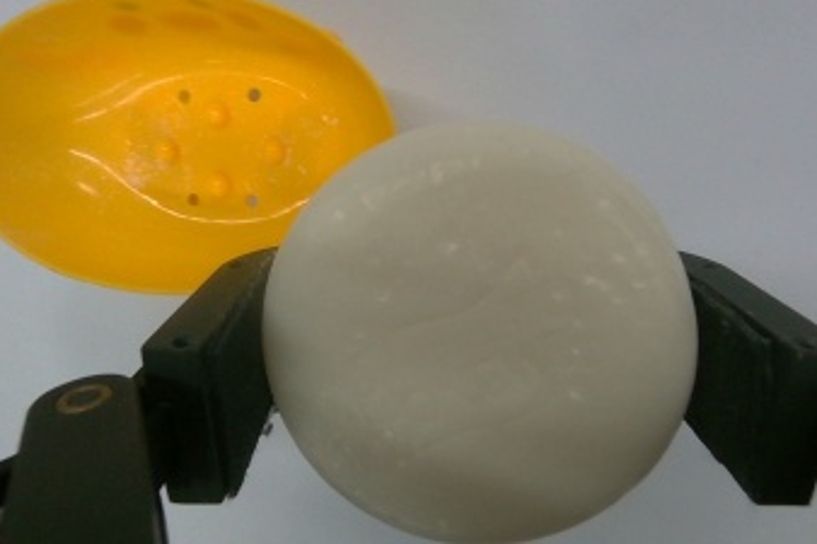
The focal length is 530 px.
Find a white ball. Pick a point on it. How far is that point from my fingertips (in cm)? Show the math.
Where the fingertips would meet: at (465, 294), depth ~ 11.2 cm
White ball: at (479, 320), depth ~ 7.6 cm
Forward = object depth - fingertip depth = 7.6 - 11.2 = -3.6 cm
Right of the fingertips ~ -0.1 cm
Down from the fingertips ~ 0.1 cm
Distance = sqrt(forward**2 + right**2 + down**2) = sqrt((-3.6)**2 + (-0.1)**2 + 0.1**2) = 3.6 cm
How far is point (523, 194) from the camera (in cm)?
7.3
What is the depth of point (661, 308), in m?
0.075
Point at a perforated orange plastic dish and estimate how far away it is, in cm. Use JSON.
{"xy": [163, 110], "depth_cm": 16.0}
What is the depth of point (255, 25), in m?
0.127
